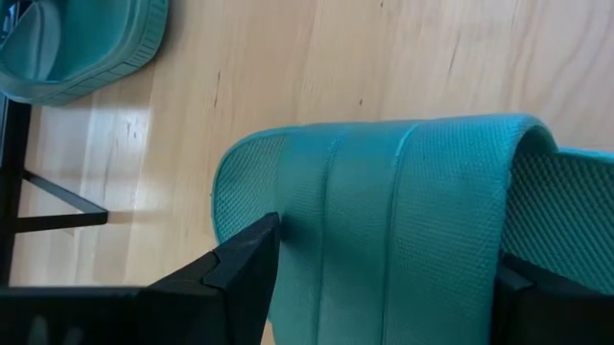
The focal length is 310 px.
Input: Is the surface at (463, 93) or the strap seen at (393, 211) the nearer one?
Output: strap seen at (393, 211)
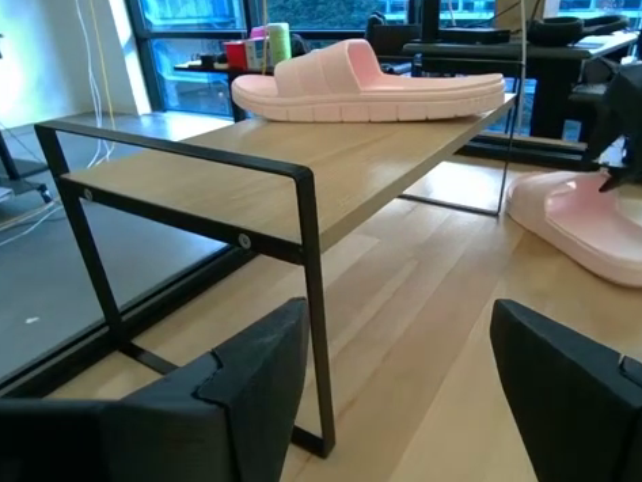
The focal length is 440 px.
Input: Is the light pink slide seen at (599, 230) or the surface at (151, 107) the nearer one?
Output: light pink slide seen at (599, 230)
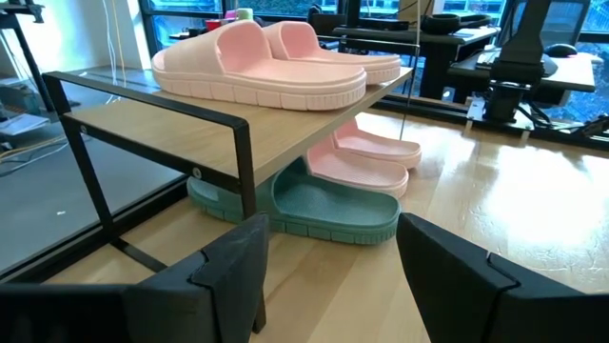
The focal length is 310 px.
Input: Is the surface at (347, 171) or the shelf seen at (205, 135) the nearer one?
Output: shelf seen at (205, 135)
